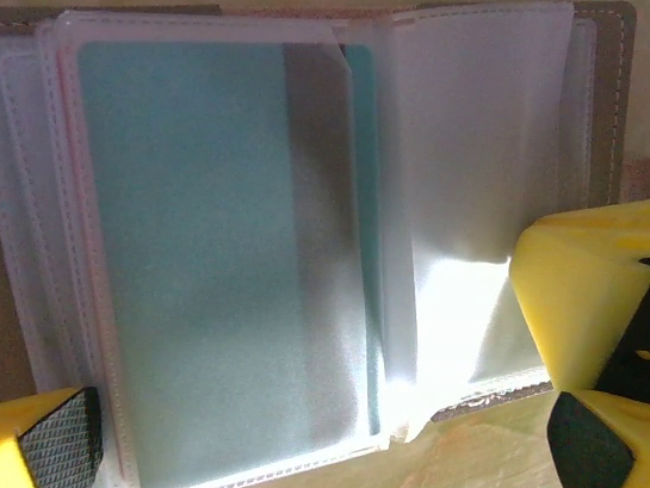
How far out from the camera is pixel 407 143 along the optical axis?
0.099 m

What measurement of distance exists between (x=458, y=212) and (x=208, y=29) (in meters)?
0.066

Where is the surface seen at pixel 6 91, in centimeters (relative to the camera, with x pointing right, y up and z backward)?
(-6.0, 2.9, -8.7)

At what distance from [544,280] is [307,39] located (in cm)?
7.3

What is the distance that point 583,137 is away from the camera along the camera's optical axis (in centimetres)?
12.3

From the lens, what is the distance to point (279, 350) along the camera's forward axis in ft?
0.328

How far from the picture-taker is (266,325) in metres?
0.098

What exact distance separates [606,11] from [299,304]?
0.113 metres

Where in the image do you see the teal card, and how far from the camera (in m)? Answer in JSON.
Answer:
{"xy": [205, 263], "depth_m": 0.093}

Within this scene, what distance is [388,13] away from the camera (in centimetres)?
10.7

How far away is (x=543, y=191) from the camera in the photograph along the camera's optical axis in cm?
11.8

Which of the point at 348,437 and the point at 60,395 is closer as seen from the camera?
the point at 60,395

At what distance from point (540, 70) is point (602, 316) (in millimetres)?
58

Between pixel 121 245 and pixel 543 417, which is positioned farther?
pixel 543 417

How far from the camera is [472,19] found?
0.099 m

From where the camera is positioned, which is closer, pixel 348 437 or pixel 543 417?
pixel 348 437

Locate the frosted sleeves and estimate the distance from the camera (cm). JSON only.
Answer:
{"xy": [466, 155], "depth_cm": 10.6}

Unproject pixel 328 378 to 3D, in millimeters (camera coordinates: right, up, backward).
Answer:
(1, -30, -105)

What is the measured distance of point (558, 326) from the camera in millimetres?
100
